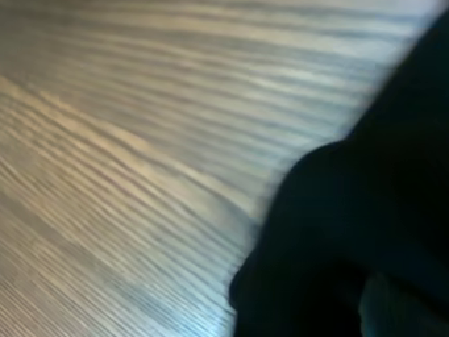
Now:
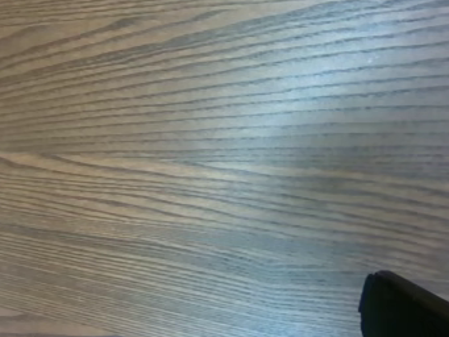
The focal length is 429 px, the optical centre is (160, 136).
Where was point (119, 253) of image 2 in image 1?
out of view
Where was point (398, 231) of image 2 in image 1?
out of view
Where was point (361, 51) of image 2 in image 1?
out of view
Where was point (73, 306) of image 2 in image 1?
out of view
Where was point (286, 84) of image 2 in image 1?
out of view
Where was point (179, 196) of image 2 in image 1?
out of view
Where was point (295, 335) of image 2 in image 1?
out of view
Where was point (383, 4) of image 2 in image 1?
out of view
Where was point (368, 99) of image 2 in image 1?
out of view
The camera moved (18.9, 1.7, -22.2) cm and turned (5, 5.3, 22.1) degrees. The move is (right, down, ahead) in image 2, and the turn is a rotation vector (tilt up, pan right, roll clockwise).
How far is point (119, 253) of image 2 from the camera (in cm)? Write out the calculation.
In image 1: out of view, so can't triangulate
Depth ≈ 38.3 cm
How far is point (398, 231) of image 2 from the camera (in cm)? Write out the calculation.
In image 1: out of view, so can't triangulate
Depth ≈ 29.6 cm
